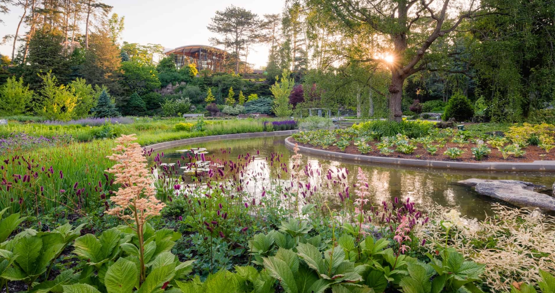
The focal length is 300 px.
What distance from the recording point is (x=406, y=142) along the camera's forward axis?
9702 mm

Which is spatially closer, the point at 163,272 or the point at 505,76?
the point at 163,272

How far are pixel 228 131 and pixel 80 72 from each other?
2364 cm

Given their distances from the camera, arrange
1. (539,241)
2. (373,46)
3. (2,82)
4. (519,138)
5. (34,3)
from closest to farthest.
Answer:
(539,241) → (519,138) → (373,46) → (2,82) → (34,3)

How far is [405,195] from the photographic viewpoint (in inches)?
204

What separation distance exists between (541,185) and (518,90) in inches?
271

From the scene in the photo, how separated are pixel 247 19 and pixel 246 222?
49.3m

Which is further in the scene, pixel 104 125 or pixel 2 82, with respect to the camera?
pixel 2 82

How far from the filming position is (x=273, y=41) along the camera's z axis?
1972 inches

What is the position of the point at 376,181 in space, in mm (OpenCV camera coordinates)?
(2196, 773, 6384)

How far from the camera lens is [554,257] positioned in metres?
1.71

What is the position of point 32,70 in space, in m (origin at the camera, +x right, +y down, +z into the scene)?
(-22.48, -6.97, 29.04)

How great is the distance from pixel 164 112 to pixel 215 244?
29770mm

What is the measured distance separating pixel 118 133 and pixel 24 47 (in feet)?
104

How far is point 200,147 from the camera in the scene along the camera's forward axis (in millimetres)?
12829

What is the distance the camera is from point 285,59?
42336mm

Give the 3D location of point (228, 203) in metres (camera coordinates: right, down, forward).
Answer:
(-0.54, 0.65, 3.32)

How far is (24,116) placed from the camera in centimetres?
2001

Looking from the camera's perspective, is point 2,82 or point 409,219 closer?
point 409,219

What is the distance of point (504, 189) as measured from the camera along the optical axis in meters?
5.14

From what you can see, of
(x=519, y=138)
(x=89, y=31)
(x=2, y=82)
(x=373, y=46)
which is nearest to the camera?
(x=519, y=138)

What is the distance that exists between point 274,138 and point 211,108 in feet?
54.4

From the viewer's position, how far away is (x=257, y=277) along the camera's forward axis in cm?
138
